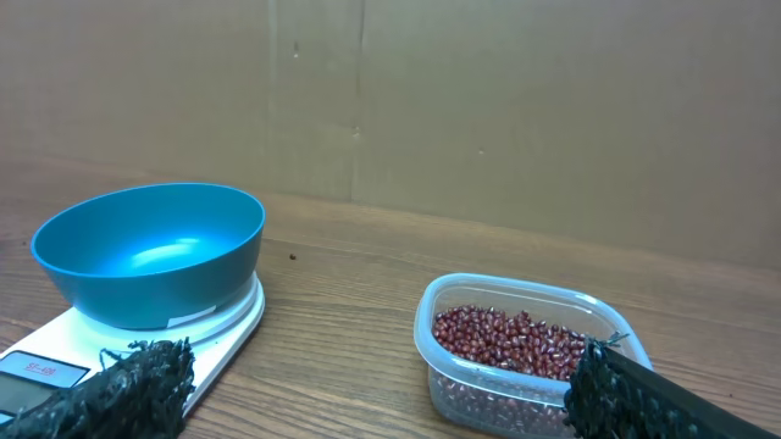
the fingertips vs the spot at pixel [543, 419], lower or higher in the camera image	higher
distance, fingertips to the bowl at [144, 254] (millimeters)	363
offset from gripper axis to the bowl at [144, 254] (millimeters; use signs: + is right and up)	-233, -116
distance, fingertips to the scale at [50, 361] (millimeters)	319
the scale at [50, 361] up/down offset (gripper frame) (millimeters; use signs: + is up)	-144
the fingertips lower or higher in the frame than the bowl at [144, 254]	lower
